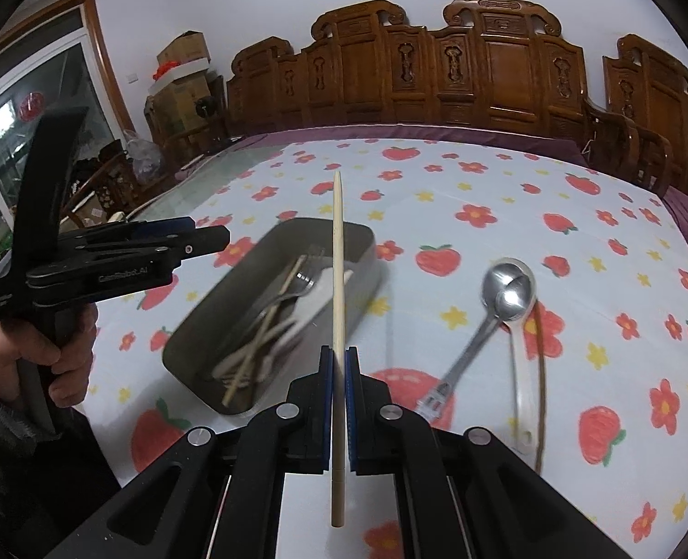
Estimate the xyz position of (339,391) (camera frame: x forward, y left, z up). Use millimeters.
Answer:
(107, 2, -45)

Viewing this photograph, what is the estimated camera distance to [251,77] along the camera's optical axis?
1.417m

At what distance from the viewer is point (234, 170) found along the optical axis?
71.8 centimetres

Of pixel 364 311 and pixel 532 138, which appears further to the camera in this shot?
pixel 532 138

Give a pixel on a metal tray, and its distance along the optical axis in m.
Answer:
[367,256], 0.239 m

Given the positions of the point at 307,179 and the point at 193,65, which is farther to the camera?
the point at 193,65

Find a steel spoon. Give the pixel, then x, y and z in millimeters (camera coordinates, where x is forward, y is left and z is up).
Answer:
[507,292], at (214, -140, -10)

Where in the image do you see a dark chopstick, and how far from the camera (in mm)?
(543, 389), 168 mm

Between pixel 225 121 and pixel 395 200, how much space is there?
6.256ft

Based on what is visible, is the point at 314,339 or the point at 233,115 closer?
the point at 314,339

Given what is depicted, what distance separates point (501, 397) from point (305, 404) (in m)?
0.168

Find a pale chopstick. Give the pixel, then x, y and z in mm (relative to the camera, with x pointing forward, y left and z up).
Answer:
(337, 262), at (142, 3, 9)

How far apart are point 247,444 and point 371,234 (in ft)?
0.735

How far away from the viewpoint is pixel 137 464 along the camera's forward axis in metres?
0.172

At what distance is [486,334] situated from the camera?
21.9 centimetres

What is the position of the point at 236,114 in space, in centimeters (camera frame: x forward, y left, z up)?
(163.6, 74.6, 116.2)

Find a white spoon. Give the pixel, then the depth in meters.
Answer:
[519, 389], 0.176 meters

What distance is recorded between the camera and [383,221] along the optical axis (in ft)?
1.210

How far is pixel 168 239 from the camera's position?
0.144 meters

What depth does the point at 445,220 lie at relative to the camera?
0.345m

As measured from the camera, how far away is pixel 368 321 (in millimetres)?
256

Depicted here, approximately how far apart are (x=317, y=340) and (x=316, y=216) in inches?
10.10
